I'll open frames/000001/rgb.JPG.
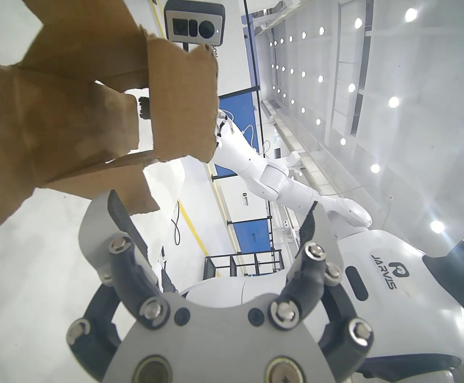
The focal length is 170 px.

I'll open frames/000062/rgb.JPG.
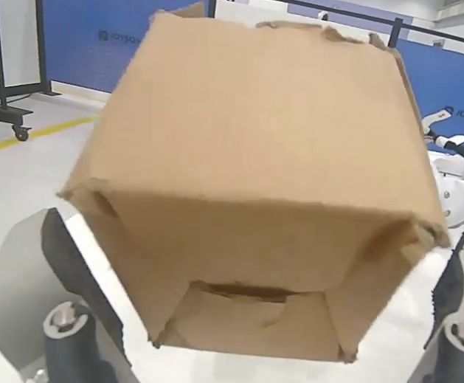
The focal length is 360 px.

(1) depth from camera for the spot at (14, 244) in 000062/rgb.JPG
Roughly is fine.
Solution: around 0.1 m
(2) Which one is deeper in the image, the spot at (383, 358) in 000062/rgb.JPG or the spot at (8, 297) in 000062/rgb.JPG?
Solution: the spot at (383, 358) in 000062/rgb.JPG
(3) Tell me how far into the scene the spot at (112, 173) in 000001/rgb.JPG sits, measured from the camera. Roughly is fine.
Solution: around 0.1 m
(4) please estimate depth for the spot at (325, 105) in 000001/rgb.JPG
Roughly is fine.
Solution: around 4.9 m
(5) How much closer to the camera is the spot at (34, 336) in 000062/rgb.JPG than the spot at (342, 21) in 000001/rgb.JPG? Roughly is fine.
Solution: 3.5 m
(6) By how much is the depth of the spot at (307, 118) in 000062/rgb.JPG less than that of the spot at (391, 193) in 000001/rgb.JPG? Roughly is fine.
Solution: 3.5 m
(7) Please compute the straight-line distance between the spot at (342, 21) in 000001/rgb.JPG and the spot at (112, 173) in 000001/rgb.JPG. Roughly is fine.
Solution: around 6.1 m
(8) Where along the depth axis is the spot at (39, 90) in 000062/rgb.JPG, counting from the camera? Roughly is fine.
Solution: around 3.5 m
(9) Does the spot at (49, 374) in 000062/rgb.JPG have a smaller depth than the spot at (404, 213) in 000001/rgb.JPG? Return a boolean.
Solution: true
